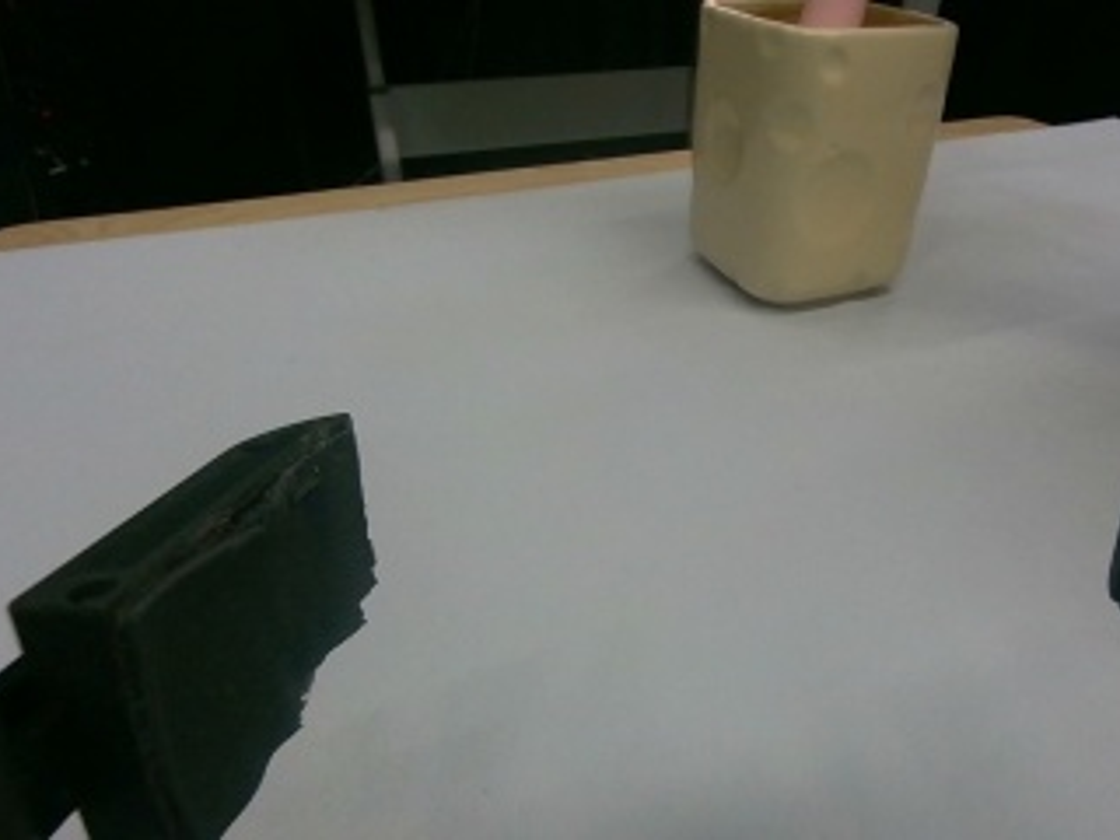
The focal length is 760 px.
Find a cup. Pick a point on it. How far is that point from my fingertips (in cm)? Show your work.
Where the fingertips would meet: pixel (733, 471), depth ~ 11.4 cm
Cup: pixel (820, 99), depth ~ 27.4 cm
Forward = object depth - fingertip depth = 27.4 - 11.4 = 16.0 cm
Right of the fingertips ~ 4.5 cm
Down from the fingertips ~ -12.4 cm
Straight-line distance = sqrt(forward**2 + right**2 + down**2) = sqrt(16.0**2 + 4.5**2 + (-12.4)**2) = 20.7 cm
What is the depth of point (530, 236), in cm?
38.7
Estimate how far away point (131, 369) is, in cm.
27.4
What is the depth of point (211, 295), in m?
0.322
